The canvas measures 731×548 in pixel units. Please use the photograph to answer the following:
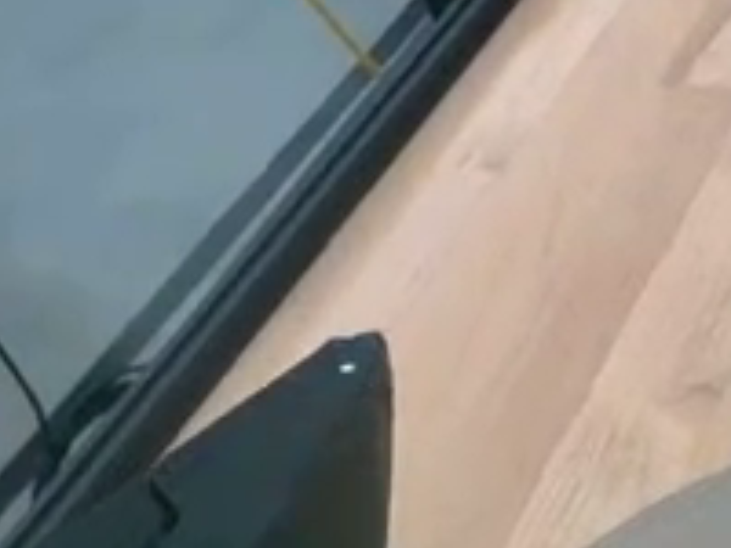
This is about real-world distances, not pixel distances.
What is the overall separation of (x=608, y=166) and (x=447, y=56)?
12.7cm

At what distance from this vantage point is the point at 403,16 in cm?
240.7

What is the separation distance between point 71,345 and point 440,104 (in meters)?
1.565

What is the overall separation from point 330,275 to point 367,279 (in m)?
0.020

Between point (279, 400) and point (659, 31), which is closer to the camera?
point (279, 400)

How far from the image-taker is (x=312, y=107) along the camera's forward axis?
229.7cm

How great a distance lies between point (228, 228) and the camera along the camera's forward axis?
6.905ft

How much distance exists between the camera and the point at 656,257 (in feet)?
1.494

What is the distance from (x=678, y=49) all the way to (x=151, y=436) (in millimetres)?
291

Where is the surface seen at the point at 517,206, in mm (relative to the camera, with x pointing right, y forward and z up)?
(66, 510, 30)

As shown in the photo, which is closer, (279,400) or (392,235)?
(279,400)

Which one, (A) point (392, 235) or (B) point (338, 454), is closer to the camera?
(B) point (338, 454)

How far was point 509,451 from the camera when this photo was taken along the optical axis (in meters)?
0.421

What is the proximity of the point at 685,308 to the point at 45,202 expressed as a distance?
212.2 centimetres

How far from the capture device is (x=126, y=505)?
2.97 inches

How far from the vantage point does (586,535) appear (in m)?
0.384

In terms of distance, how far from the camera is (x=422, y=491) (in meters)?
0.424

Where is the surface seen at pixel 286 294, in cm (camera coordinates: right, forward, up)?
(-3.3, 53.0, -0.8)

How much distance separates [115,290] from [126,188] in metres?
0.301

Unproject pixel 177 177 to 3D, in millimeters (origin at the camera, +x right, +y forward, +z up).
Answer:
(-349, 2298, 188)

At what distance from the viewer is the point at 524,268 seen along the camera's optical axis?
48.2 centimetres
